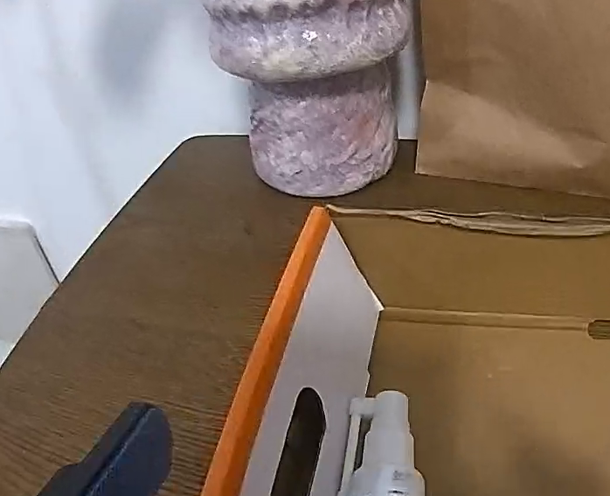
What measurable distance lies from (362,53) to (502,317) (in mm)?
166

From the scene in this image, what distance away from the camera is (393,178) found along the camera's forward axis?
379 mm

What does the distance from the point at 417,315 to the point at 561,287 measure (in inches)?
2.91

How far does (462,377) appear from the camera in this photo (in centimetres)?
23.8

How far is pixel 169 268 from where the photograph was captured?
1.107 ft

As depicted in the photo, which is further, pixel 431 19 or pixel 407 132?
pixel 407 132

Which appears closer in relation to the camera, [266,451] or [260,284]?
[266,451]

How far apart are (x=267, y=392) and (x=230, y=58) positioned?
21.3 cm

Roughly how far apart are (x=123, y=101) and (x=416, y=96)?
0.299 m

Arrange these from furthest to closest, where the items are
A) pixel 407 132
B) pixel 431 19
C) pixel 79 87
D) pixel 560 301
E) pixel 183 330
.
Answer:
pixel 79 87 → pixel 407 132 → pixel 431 19 → pixel 183 330 → pixel 560 301

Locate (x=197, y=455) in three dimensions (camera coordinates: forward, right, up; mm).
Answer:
(230, -52, -93)

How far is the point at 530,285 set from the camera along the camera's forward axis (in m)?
0.239

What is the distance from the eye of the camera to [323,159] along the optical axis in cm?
34.9

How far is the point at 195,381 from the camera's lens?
264 millimetres

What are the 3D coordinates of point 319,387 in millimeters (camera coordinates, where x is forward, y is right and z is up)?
(203, 5, -54)

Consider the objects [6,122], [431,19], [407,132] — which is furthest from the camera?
[6,122]

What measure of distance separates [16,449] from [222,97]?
0.341 metres

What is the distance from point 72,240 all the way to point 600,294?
25.71 inches

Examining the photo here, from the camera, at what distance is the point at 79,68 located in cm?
50.7

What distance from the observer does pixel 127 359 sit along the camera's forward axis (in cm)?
28.2

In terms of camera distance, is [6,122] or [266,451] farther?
[6,122]

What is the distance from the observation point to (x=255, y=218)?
1.199 feet

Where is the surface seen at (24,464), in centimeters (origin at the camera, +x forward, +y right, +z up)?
(23.5, -14.8, -10.8)
